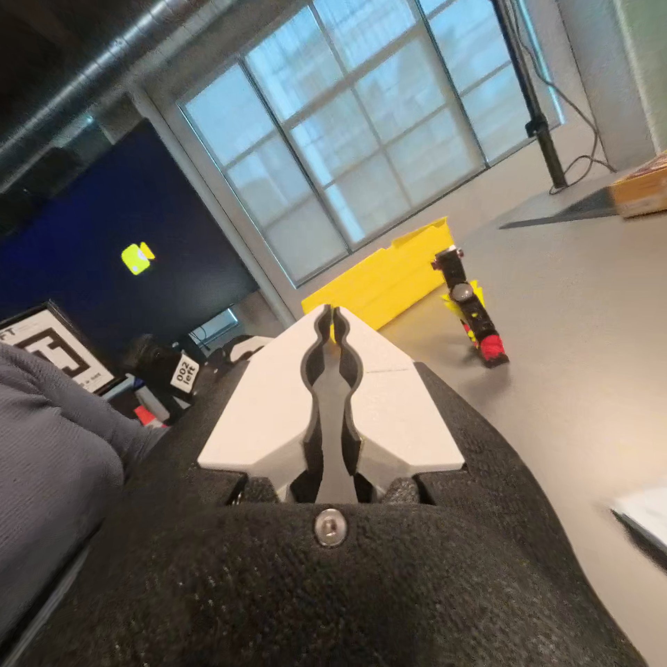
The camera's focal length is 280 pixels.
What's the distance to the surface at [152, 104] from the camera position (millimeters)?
2559 mm, roughly.
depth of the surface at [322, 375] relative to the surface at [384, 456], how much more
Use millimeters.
Roughly 395 mm farther from the camera.
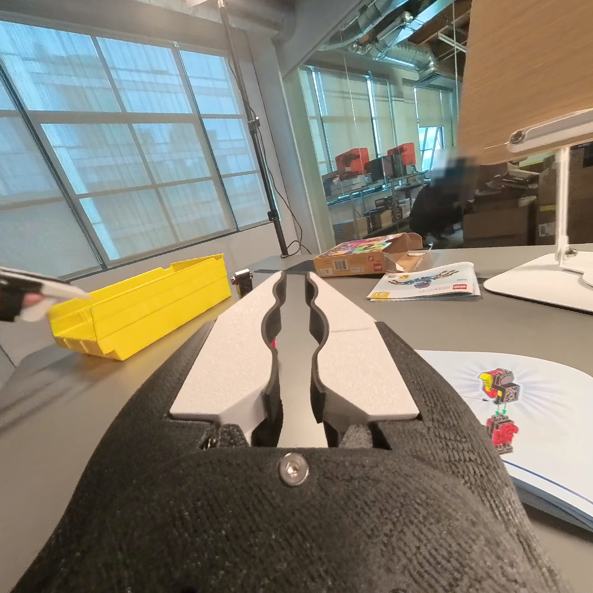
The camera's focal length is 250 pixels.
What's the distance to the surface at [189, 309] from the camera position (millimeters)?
506 mm, roughly.
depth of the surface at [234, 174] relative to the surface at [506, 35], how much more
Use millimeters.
Roughly 3004 mm farther from the camera.
